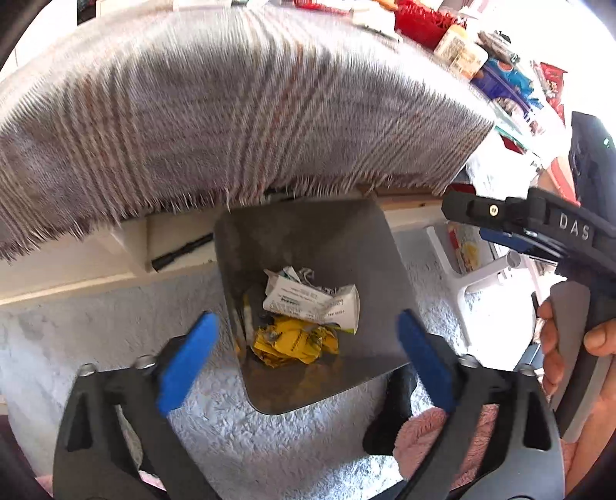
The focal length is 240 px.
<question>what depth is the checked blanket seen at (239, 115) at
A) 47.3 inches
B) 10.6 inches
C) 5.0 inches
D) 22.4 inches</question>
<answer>C) 5.0 inches</answer>
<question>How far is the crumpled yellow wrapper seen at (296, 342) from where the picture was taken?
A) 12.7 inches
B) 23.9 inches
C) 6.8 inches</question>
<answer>A) 12.7 inches</answer>
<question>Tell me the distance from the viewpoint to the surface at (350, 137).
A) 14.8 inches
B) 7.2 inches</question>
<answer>B) 7.2 inches</answer>
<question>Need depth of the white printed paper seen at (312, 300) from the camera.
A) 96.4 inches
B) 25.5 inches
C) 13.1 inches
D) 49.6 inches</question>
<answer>C) 13.1 inches</answer>
